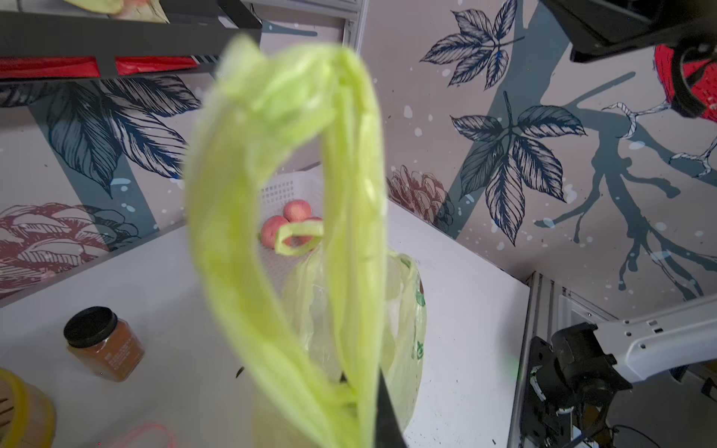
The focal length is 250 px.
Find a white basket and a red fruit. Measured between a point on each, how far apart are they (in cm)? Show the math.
White basket: pixel (295, 185), depth ≈ 61.0 cm
Red fruit: pixel (297, 210), depth ≈ 57.2 cm
Difference across the image ≈ 6.0 cm
Depth difference = 61.0 - 57.2 = 3.8 cm
Total distance = √(difference across the image² + depth difference²) = √(6.0² + 3.8²) = 7.1 cm
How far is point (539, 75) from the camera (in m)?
0.54
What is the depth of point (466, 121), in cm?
65.4
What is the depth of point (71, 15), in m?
0.23
